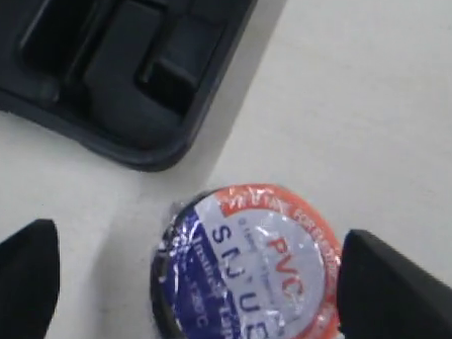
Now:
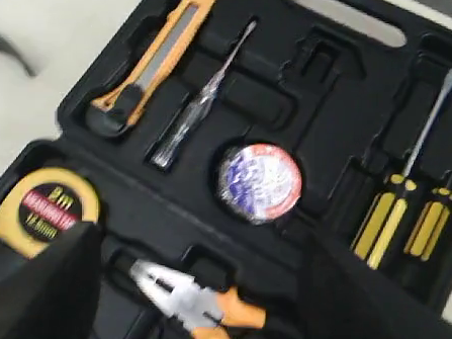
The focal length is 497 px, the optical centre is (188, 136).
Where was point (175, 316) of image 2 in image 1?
out of view
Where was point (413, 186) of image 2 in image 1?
out of view
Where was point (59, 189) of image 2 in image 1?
out of view
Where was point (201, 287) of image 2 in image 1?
out of view
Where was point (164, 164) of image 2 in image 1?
out of view
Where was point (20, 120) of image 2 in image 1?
out of view
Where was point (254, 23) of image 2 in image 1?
out of view
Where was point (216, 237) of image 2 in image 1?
out of view
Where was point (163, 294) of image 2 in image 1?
out of view
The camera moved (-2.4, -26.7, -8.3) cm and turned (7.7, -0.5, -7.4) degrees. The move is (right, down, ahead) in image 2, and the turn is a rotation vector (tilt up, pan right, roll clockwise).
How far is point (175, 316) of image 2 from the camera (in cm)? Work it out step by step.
Same point in image 1: out of view, so can't triangulate
Estimated depth ~ 29.0 cm
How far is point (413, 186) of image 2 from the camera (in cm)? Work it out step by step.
Same point in image 1: out of view, so can't triangulate
Estimated depth ~ 31.2 cm
